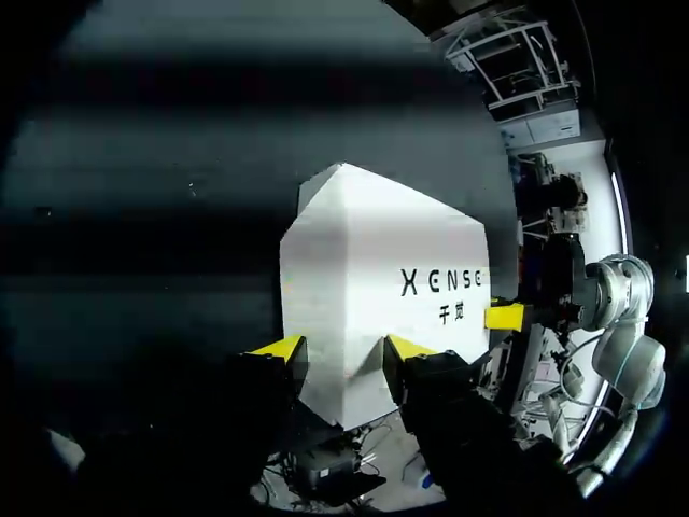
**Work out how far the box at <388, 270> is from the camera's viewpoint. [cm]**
11.3 centimeters.

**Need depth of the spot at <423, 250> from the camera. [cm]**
13.4 centimeters.

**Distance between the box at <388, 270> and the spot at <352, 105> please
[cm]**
14.9 centimeters.

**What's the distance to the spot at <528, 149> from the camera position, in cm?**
295.0 centimeters.

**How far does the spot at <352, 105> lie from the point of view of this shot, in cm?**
16.8 centimeters.

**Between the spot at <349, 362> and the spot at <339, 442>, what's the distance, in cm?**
106.0 centimeters.

